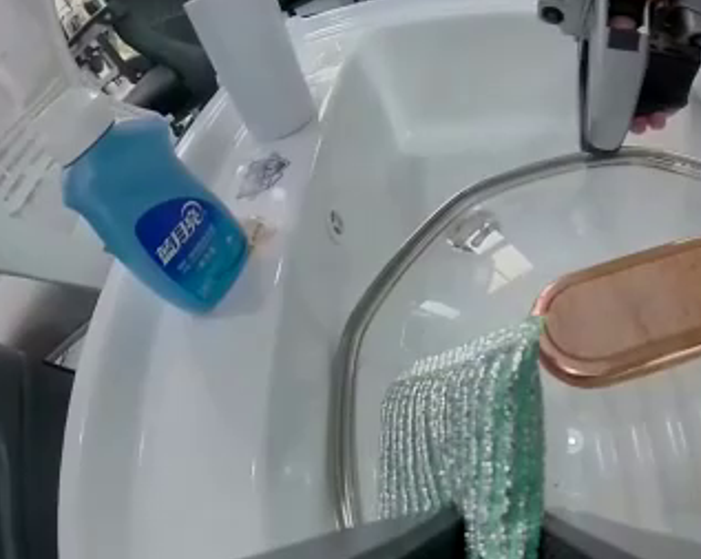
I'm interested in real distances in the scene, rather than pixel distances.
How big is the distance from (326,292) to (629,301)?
16.5cm

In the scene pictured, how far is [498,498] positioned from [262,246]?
176mm

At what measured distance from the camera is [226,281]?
189mm

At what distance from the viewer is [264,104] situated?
0.813 feet

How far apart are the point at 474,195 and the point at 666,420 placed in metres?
0.18

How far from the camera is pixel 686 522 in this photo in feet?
0.21

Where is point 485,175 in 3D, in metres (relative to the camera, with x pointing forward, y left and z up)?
(0.381, -0.152, 0.131)

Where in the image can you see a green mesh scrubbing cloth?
(469, 451)

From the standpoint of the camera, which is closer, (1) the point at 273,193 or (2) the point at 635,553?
(2) the point at 635,553

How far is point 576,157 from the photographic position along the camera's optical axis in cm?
18.6

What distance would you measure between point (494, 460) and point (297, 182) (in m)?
0.20

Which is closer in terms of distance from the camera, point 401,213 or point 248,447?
point 248,447

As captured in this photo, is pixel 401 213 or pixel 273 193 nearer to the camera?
pixel 273 193

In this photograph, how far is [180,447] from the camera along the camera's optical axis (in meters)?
0.15

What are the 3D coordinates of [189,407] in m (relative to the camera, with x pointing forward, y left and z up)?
(0.157, 0.079, -0.056)

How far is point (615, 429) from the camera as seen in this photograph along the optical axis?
106mm

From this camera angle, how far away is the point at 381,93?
0.39m

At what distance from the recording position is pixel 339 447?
6.57 inches
